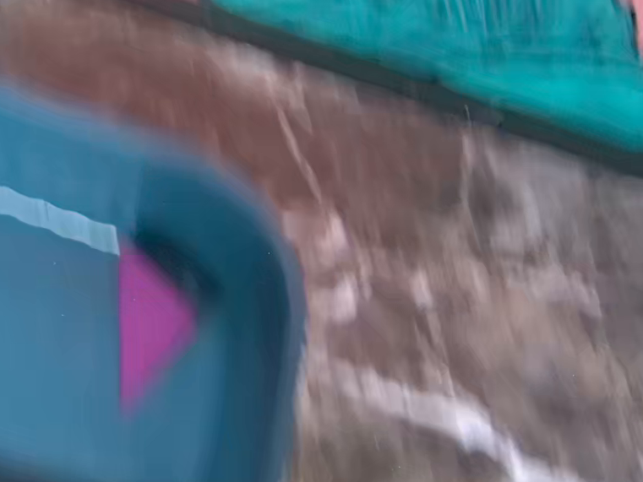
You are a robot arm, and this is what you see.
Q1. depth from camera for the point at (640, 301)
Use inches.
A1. roughly 12.4 in

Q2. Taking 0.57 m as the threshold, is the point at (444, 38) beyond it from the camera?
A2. nope

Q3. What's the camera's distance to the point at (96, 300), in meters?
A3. roughly 0.216 m

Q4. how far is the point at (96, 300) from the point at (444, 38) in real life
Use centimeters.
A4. roughly 22.2 cm

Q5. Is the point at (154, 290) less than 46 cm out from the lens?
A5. yep

